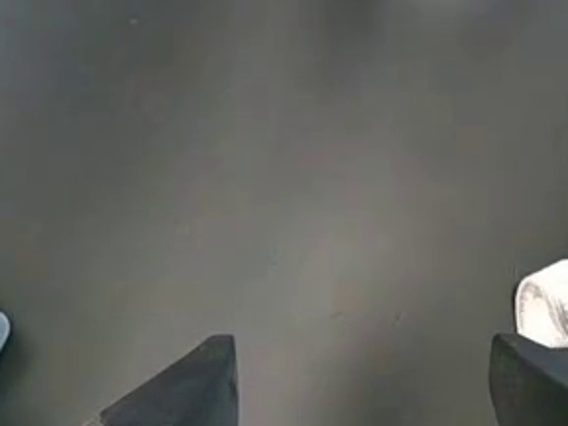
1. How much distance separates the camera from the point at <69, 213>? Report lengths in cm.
It's about 39.5 centimeters away.
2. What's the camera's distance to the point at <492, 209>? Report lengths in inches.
14.3 inches or so.
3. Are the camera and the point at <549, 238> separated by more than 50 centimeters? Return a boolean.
false
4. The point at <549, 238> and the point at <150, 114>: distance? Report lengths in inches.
Somewhere around 9.8 inches.
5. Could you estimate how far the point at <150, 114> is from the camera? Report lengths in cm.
40.4 centimeters from the camera.
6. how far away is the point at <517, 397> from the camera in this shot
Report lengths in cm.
It's 9.3 centimeters away.
